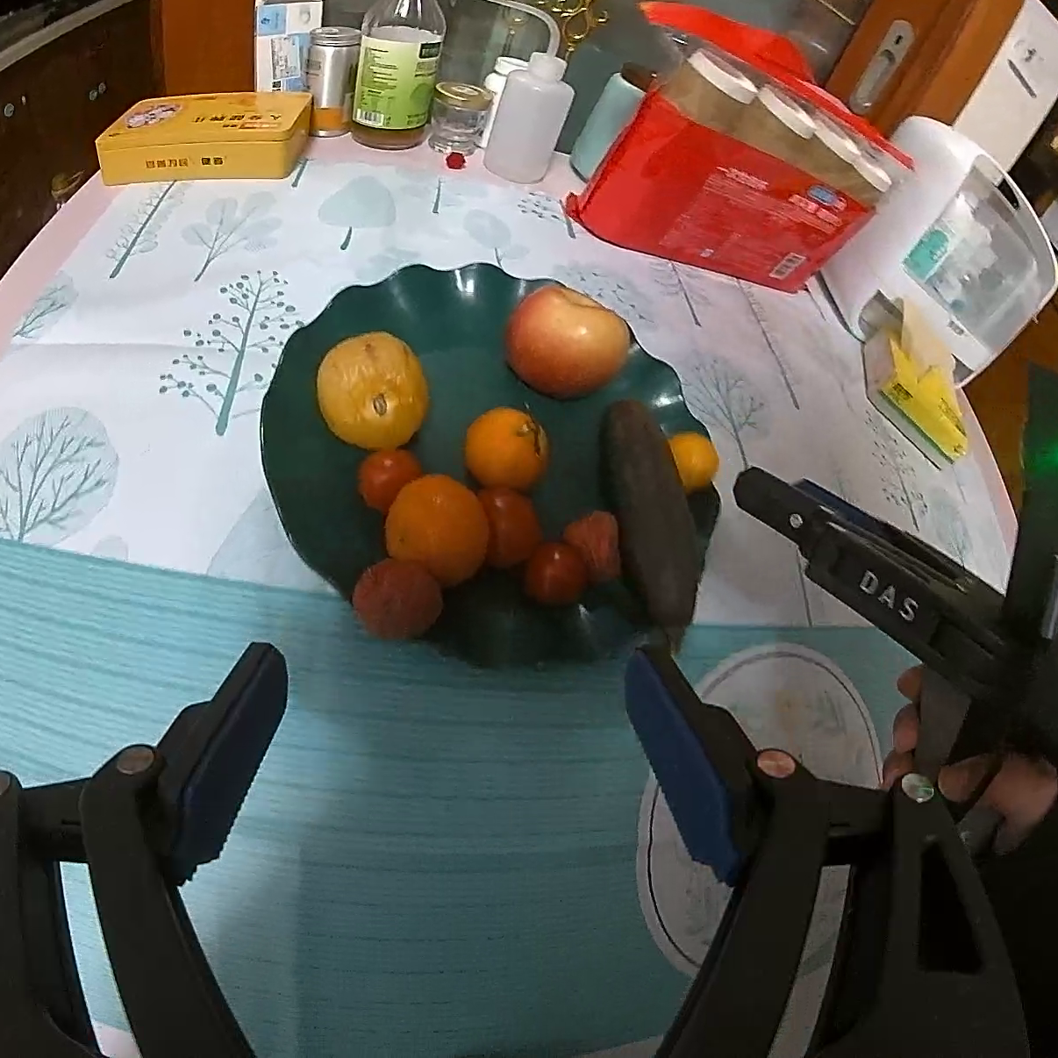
how wide the yellow fruit seen at x=372, y=392 is?
Options: 51mm | 25mm

51mm

How much jaw opening does the apple seen at x=568, y=341 require?
Options: 65mm | 99mm

65mm

Measure the yellow fruit seen at x=372, y=392 to the blackened banana seen at x=651, y=524, straight line.
Options: 136mm | 228mm | 383mm

136mm

Which object lies further away from the lens, the yellow fruit seen at x=372, y=392 or the yellow tin seen at x=203, y=138?
Options: the yellow fruit | the yellow tin

the yellow tin

Can you measure the small orange seen at x=695, y=462 to the round placemat seen at x=787, y=708?
Options: 294mm | 155mm

155mm

Could you estimate how far the blackened banana seen at x=651, y=524 is from the camera?
Options: 109mm | 26mm | 224mm | 53mm

224mm

